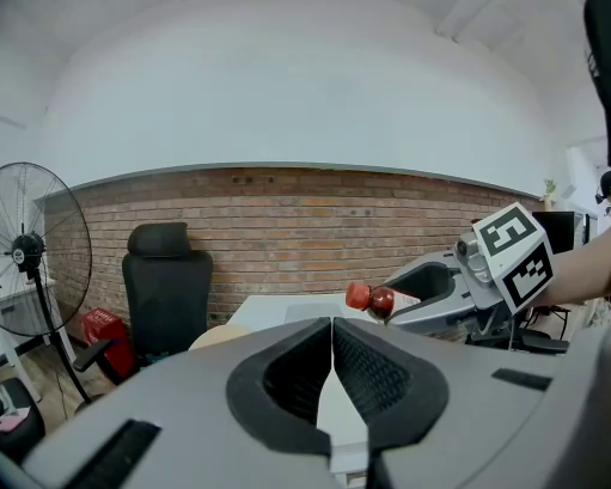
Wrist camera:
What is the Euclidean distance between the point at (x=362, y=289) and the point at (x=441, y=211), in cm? roughly 114.3cm
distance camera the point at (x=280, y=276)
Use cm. roughly 98.4cm
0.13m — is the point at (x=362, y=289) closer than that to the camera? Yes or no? no
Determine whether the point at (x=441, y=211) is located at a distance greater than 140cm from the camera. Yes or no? no
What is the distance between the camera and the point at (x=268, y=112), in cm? roughly 74.5cm
